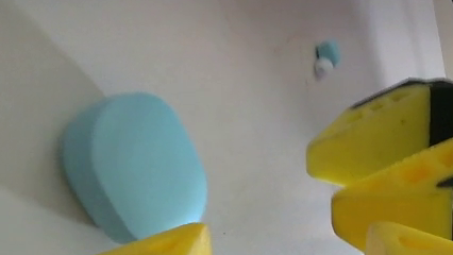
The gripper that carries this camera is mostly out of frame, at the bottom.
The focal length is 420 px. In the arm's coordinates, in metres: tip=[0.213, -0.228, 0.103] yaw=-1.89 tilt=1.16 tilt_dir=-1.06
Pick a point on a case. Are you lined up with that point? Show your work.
Case: at (137, 166)
Going straight down, the gripper lands at: (62, 234)
Error right in the picture ≈ 0.009 m
Error up in the picture ≈ 0.023 m
Picture right, in the arm's axes = (cos(yaw), sin(yaw)) = (cos(-1.89), sin(-1.89)) = (-0.314, -0.949)
Picture up, in the arm's axes = (-sin(yaw), cos(yaw)) = (0.949, -0.314)
Move = error right × picture right + error up × picture up = 0.009 × (-0.314, -0.949) + 0.023 × (0.949, -0.314) = (0.019, -0.016) m
Goal = tip + move = (0.213, -0.228) + (0.019, -0.016) = (0.232, -0.244) m
Length of the move = √(0.019² + (-0.016)²) = 0.025 m
Lined up (within 0.02 m)? 0.025 ≥ 0.02, so no
